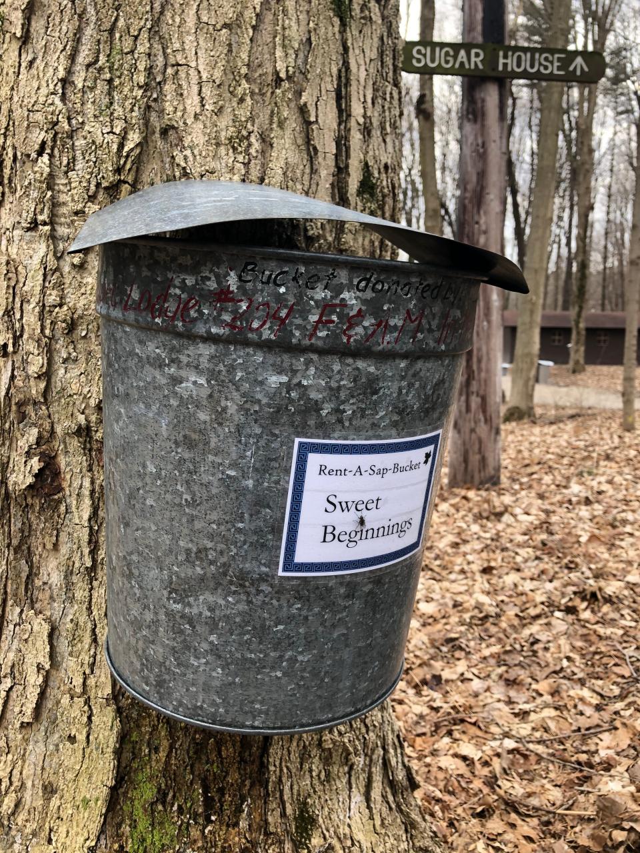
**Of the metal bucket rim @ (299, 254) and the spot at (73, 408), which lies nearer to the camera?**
The metal bucket rim @ (299, 254).

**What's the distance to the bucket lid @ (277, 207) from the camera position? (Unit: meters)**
0.581 meters.

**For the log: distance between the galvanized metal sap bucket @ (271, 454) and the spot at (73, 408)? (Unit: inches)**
7.7 inches.

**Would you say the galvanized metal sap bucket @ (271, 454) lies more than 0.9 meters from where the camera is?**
No.

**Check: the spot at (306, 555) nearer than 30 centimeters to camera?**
No.

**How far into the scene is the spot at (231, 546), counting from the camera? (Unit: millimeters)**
622 millimeters.

